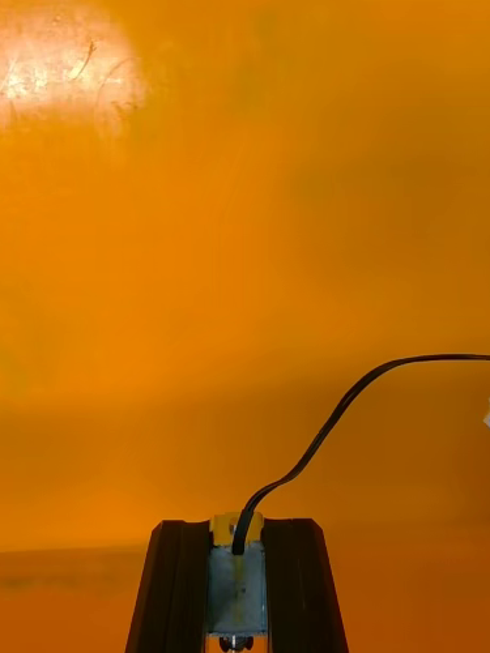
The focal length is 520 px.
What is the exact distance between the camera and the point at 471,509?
0.576ft

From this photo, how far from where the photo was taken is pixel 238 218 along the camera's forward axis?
136 millimetres

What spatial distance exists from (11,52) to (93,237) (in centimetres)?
4.8

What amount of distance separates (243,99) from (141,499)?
126mm

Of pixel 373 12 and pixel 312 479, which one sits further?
pixel 312 479

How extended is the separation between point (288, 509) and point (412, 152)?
118mm

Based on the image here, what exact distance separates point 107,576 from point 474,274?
147 millimetres

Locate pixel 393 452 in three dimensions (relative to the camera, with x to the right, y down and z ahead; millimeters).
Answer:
(47, 40, 166)

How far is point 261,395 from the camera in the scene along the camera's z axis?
0.156 metres

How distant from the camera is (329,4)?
117 millimetres

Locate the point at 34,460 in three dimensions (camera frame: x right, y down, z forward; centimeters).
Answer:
(-6.6, 4.2, 16.3)

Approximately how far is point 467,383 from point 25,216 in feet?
0.446

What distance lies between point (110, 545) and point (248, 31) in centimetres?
16.2

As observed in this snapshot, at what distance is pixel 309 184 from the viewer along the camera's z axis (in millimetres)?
133

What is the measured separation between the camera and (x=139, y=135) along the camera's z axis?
0.416 feet

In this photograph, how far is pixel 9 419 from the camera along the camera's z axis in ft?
0.516

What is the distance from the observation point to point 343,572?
0.551ft

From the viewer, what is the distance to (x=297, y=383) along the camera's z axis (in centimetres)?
15.5

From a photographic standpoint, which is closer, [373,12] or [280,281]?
[373,12]

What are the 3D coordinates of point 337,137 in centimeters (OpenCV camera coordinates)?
(2.4, -4.8, 12.9)
